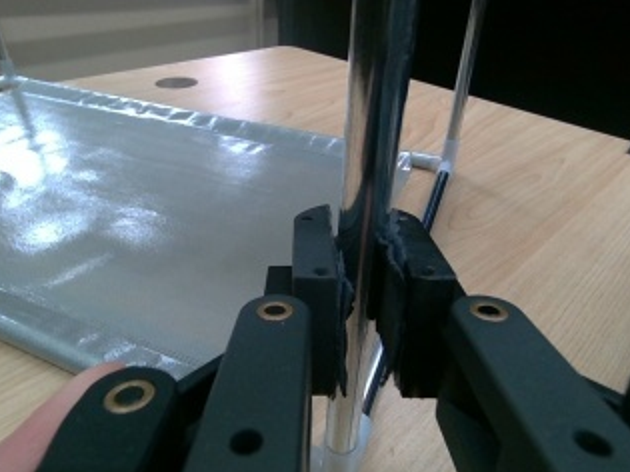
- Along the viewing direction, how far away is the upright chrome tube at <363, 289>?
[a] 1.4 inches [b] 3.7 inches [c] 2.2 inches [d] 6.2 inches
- b
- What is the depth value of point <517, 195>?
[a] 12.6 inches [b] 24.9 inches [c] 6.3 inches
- a
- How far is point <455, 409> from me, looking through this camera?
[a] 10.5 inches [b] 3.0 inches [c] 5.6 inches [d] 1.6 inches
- b
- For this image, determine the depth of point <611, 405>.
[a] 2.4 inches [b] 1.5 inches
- a
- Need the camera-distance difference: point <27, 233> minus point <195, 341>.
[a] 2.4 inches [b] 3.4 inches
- a
